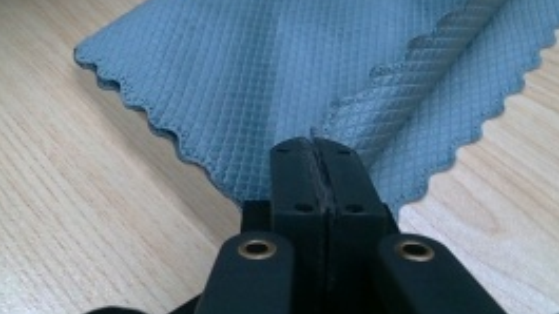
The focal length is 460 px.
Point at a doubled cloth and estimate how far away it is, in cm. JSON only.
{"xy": [357, 30], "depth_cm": 16.1}
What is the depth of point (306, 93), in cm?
13.8
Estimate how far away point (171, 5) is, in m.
0.162
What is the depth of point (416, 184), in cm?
11.8
